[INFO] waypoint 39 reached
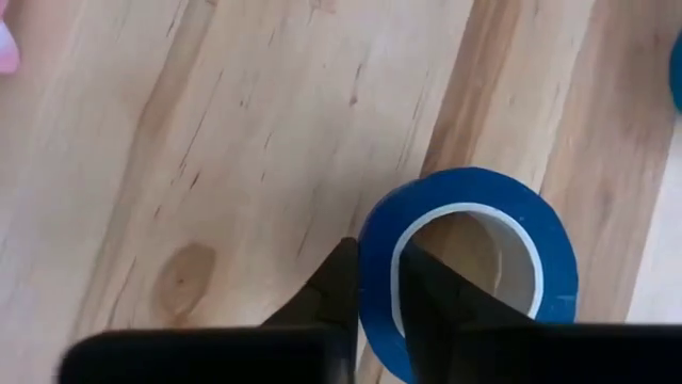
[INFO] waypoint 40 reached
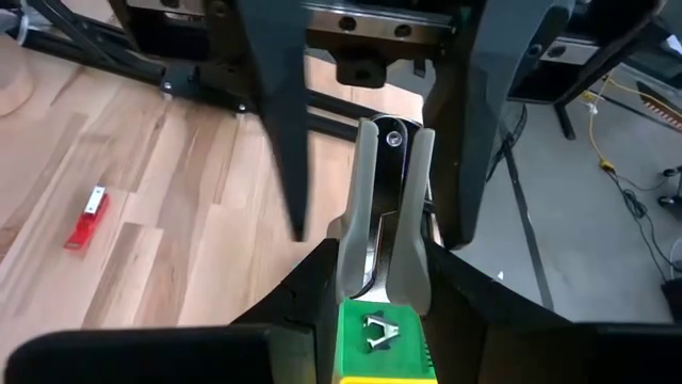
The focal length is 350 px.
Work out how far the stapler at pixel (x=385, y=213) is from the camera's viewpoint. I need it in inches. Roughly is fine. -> Around 4 inches.
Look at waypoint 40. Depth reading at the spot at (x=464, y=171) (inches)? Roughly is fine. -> Around 4 inches.
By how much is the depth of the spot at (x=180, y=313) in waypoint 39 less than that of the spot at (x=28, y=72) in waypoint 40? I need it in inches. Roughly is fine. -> 13 inches.
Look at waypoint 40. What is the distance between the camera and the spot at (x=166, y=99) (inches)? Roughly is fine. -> Around 20 inches.
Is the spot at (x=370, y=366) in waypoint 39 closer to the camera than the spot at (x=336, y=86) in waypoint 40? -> Yes.
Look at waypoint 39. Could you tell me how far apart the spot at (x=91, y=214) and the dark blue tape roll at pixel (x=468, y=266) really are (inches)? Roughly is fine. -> Around 5 inches.
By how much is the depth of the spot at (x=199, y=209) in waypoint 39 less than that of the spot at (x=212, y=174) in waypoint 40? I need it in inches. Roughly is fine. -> 14 inches.
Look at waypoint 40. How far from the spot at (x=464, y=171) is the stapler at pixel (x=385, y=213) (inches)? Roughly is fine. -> Around 1 inch.
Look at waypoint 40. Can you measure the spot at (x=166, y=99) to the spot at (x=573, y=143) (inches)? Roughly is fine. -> Around 116 inches.
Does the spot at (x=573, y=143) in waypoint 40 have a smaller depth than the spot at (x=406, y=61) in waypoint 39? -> No.
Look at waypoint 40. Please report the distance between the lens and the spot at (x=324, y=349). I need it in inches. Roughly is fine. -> Around 3 inches.
